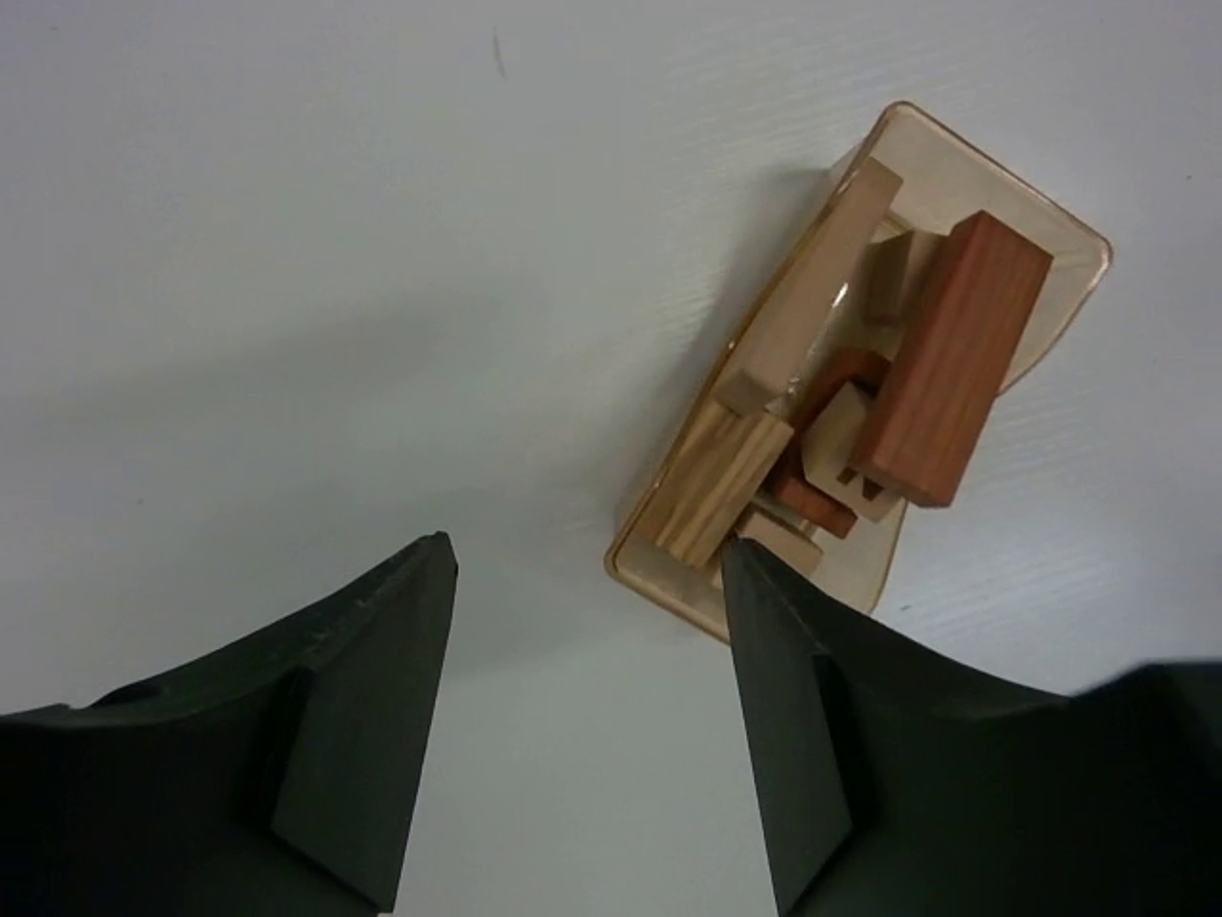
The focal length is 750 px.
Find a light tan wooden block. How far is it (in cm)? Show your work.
Location: (829, 440)
Opposite edges: (828, 403), (860, 515)
Apparent span = √((860 - 828)² + (515 - 403)²) = 116 px
Physical span ≈ 3.9 cm
Depth = focal length × physical span / apparent span = 750 × 3.9 / 116 = 25.2 cm
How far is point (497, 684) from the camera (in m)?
0.30
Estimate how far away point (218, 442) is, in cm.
27.9
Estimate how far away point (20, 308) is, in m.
0.27
